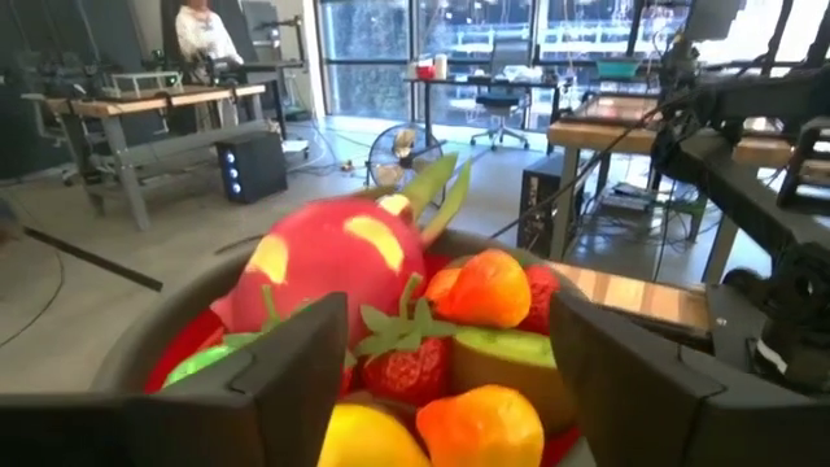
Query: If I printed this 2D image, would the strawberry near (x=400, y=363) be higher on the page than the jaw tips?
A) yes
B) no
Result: B
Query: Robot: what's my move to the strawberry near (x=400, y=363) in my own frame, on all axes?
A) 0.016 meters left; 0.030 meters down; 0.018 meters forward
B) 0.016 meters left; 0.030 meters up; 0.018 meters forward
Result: A
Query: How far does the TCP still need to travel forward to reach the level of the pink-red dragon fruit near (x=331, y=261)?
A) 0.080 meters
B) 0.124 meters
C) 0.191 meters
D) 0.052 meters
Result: D
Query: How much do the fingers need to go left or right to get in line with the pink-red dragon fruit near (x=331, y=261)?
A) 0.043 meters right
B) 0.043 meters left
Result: B
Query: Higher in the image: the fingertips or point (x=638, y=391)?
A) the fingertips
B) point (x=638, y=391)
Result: A
